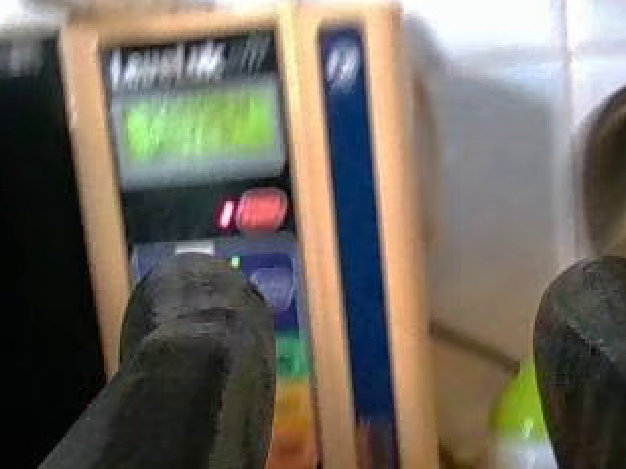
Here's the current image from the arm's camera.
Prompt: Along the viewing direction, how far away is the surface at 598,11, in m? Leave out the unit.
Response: 0.464

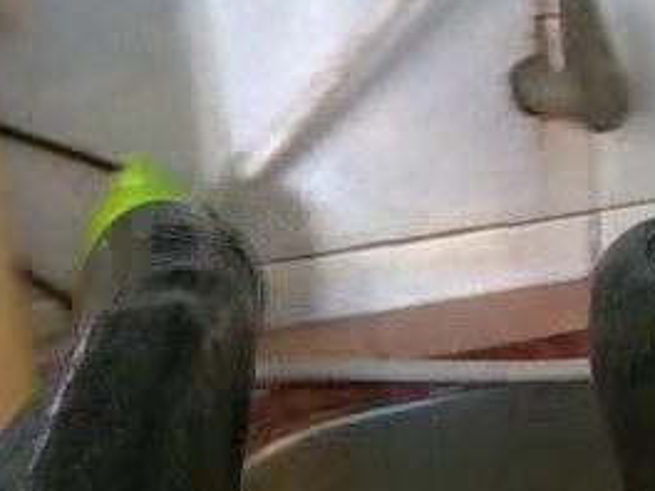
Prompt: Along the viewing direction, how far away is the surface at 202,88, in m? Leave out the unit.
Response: 0.478

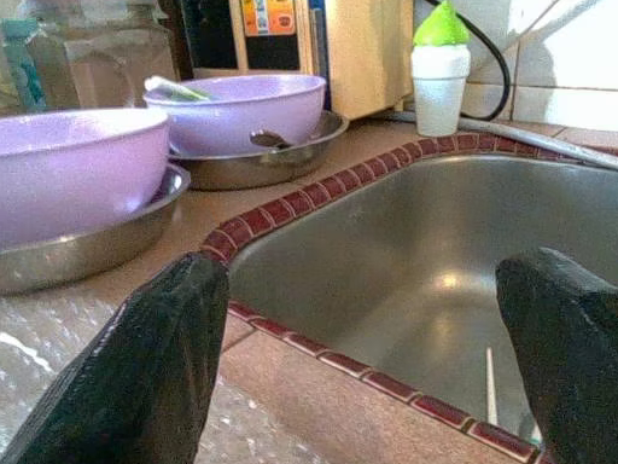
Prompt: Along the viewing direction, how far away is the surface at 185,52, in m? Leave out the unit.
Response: 0.548

